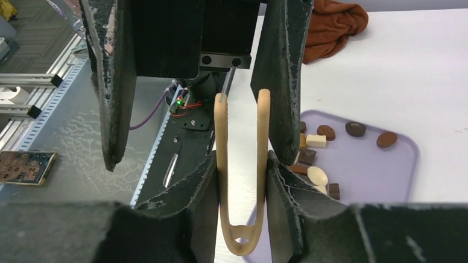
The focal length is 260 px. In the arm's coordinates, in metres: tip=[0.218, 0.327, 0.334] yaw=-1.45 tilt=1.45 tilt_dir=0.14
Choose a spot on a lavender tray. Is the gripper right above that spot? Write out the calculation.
Lavender tray: at (371, 170)
Going straight down, the gripper lands at: (242, 155)
Error right in the picture ~ 0.167 m
Error up in the picture ~ 0.107 m, ignoring height (the point only appears below the landing spot because of the viewpoint)
Picture right, in the arm's axes = (cos(yaw), sin(yaw)) = (cos(-1.45), sin(-1.45)) = (0.121, -0.993)
Picture up, in the arm's axes = (-sin(yaw), cos(yaw)) = (0.993, 0.121)
Move = error right * picture right + error up * picture up = 0.167 * (0.121, -0.993) + 0.107 * (0.993, 0.121) = (0.126, -0.153) m
Target = tip + move = (0.218, 0.327) + (0.126, -0.153) = (0.344, 0.174) m
Distance to move = sqrt(0.126**2 + (-0.153)**2) = 0.198 m
Lined up (within 0.02 m)? 0.198 >= 0.02, so no
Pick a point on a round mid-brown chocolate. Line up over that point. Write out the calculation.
Round mid-brown chocolate: at (325, 131)
Going straight down, the gripper lands at: (242, 155)
Error right in the picture ~ 0.102 m
Error up in the picture ~ 0.185 m
Picture right, in the arm's axes = (cos(yaw), sin(yaw)) = (cos(-1.45), sin(-1.45)) = (0.121, -0.993)
Picture up, in the arm's axes = (-sin(yaw), cos(yaw)) = (0.993, 0.121)
Move = error right * picture right + error up * picture up = 0.102 * (0.121, -0.993) + 0.185 * (0.993, 0.121) = (0.196, -0.079) m
Target = tip + move = (0.218, 0.327) + (0.196, -0.079) = (0.414, 0.248) m
Distance to move = sqrt(0.196**2 + (-0.079)**2) = 0.211 m
Already lined up (within 0.02 m)? 0.211 >= 0.02, so no
